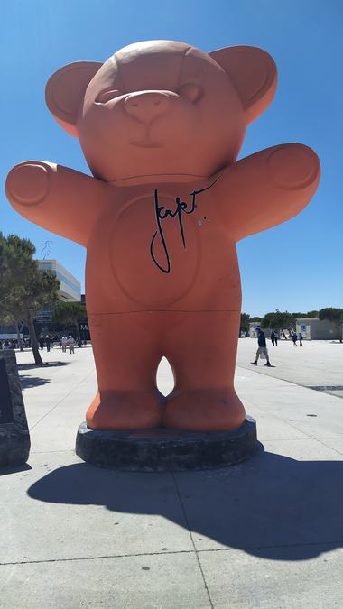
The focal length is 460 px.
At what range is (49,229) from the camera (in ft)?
13.5

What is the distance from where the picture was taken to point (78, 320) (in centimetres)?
4672

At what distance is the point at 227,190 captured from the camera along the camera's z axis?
12.4 feet

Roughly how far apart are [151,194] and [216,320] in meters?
1.17

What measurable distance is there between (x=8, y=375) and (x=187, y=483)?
176 centimetres

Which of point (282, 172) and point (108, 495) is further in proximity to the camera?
point (282, 172)

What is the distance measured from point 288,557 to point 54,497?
154 centimetres

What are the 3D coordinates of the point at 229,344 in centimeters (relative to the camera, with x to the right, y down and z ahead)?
(49, 34, 386)

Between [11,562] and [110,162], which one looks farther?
[110,162]

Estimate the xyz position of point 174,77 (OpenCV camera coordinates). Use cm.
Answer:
(3, -184, 371)

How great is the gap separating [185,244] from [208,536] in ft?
6.96

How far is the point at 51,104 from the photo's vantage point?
14.1 feet

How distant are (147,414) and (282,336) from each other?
54.9 meters

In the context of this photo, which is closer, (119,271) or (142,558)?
(142,558)

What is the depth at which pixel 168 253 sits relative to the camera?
143 inches

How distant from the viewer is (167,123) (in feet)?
11.7

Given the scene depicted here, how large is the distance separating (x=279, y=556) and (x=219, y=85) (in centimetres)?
343

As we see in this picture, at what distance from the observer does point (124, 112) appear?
11.8ft

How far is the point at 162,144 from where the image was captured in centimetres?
367

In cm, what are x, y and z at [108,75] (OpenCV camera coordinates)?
(-52, -192, 382)

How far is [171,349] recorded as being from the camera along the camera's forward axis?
3906 millimetres

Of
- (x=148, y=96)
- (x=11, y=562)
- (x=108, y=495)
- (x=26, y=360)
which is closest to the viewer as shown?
(x=11, y=562)

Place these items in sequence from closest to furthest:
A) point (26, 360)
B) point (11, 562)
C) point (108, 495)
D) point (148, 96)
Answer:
1. point (11, 562)
2. point (108, 495)
3. point (148, 96)
4. point (26, 360)
